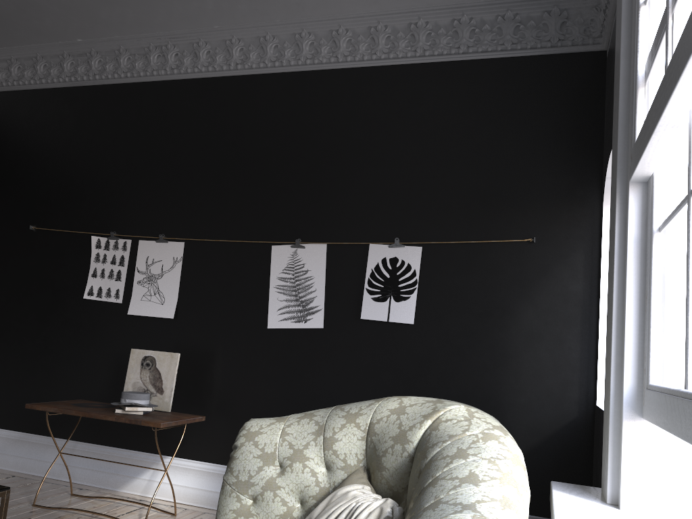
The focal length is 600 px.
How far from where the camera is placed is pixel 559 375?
3.99 meters

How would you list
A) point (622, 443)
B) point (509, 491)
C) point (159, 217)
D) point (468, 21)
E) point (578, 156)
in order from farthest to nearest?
point (159, 217) > point (468, 21) > point (578, 156) > point (622, 443) > point (509, 491)

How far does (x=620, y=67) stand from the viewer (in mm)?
1993

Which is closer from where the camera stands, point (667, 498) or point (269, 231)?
point (667, 498)

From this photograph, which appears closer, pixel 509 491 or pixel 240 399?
pixel 509 491

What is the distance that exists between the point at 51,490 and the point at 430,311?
327 cm

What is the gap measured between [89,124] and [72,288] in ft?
4.99

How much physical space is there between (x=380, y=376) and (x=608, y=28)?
281 cm

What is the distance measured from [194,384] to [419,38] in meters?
3.23

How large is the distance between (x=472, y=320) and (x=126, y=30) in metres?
3.90

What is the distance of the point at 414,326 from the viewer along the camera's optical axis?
433 cm

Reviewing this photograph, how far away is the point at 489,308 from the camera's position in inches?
165

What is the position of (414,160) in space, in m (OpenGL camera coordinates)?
(0.52, 0.84, -4.52)

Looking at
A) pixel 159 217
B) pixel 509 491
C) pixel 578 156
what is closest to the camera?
pixel 509 491

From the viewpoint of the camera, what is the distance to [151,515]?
4.29m

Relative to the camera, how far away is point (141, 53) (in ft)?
17.7

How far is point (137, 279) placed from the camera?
16.8 feet

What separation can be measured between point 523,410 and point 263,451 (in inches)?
83.3

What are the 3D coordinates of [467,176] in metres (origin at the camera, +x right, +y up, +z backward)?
(0.89, 0.70, -4.37)

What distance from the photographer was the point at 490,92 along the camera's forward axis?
4.41 metres

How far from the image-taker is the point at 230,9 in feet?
15.8

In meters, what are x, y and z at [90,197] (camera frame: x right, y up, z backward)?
(-2.30, 0.67, -5.41)

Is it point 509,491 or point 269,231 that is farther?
point 269,231
